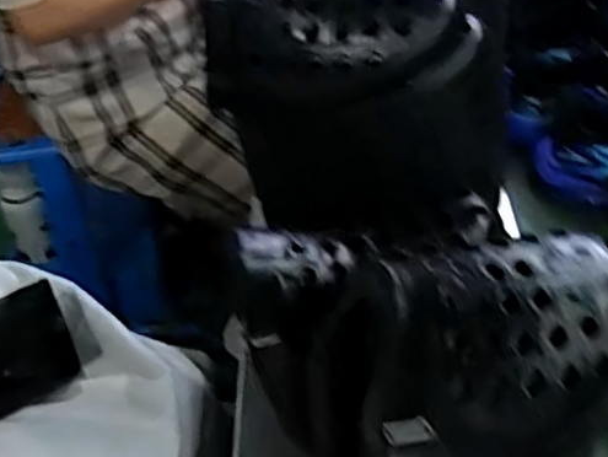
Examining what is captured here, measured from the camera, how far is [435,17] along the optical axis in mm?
443

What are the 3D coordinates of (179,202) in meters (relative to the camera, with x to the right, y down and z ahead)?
(-0.178, -0.038, 1.113)

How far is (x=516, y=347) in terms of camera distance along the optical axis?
1.020ft

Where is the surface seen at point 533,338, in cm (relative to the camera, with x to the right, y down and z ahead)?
(9.2, 4.4, 31.5)

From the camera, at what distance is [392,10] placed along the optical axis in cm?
44.9

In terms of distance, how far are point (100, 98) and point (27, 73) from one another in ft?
0.353

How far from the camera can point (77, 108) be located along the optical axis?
1017mm

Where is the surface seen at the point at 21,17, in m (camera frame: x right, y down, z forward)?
(-0.318, -0.238, 0.868)

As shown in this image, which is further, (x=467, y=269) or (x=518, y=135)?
(x=518, y=135)

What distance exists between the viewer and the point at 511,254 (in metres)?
0.335

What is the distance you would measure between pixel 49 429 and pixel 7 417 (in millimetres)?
51

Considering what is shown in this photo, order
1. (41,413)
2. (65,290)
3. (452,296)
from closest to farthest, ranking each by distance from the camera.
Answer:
1. (452,296)
2. (41,413)
3. (65,290)

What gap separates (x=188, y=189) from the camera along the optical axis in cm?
109.5

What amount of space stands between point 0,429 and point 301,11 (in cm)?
39.6

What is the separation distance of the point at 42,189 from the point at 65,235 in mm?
118

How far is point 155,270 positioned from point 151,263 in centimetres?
1.5

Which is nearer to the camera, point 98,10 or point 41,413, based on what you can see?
point 41,413

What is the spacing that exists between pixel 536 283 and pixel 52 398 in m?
0.444

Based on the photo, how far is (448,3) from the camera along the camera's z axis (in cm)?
44.4

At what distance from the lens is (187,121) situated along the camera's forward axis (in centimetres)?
104.9

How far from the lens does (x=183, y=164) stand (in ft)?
3.475

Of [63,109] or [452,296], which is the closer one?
[452,296]

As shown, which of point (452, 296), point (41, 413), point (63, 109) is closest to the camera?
point (452, 296)
